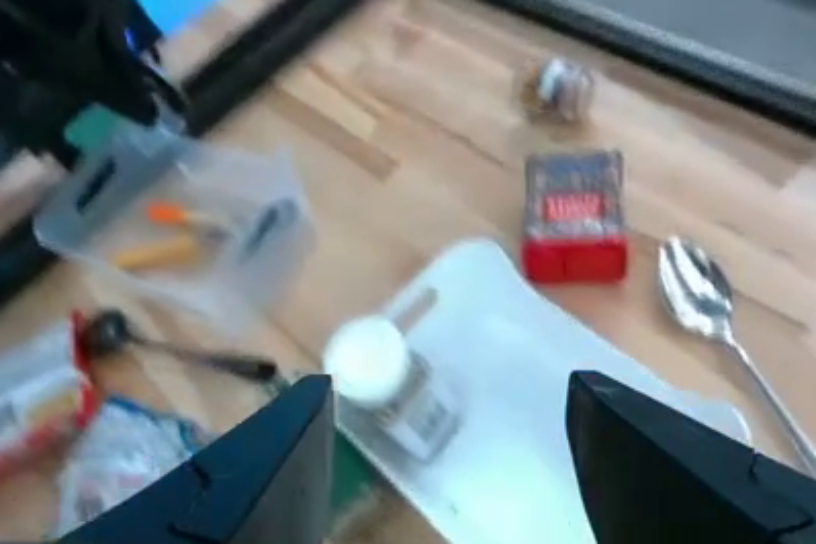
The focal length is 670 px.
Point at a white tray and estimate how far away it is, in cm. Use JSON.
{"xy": [493, 493], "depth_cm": 39.7}
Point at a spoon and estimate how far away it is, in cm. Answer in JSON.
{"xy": [694, 281], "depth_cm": 41.2}
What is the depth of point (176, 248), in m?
0.58
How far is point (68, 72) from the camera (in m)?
0.35
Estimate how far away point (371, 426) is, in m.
0.37
